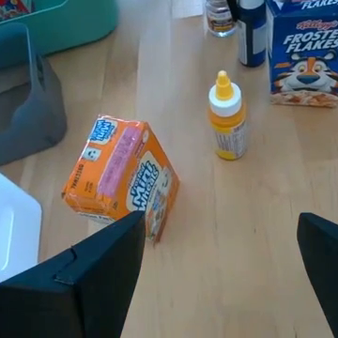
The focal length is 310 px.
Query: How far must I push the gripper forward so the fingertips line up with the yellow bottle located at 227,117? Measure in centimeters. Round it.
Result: Around 16 cm
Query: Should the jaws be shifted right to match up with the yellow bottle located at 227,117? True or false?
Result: True
